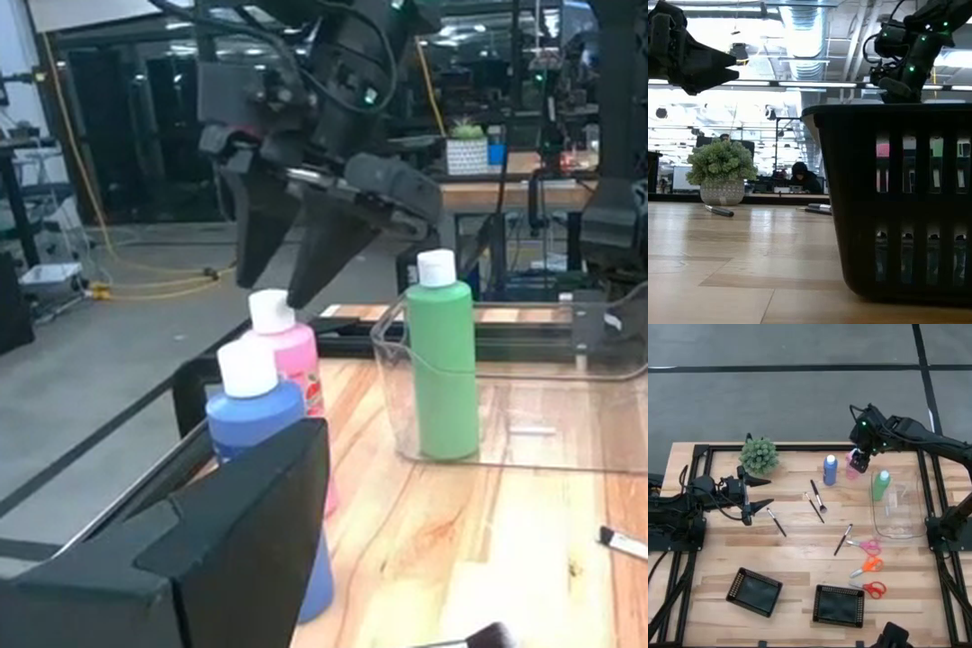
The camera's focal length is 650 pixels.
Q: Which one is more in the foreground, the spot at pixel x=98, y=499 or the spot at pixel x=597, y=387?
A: spot at pixel x=597, y=387
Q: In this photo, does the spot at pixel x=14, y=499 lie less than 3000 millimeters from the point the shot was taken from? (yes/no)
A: Yes.
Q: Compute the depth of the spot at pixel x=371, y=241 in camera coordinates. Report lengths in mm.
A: 410
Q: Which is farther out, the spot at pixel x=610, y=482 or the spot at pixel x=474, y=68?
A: spot at pixel x=474, y=68
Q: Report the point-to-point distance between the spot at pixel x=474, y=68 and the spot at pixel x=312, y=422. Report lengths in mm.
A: 4523
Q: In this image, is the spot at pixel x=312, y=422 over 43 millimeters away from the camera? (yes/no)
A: Yes.
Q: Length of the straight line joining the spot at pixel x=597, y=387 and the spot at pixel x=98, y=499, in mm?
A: 1932
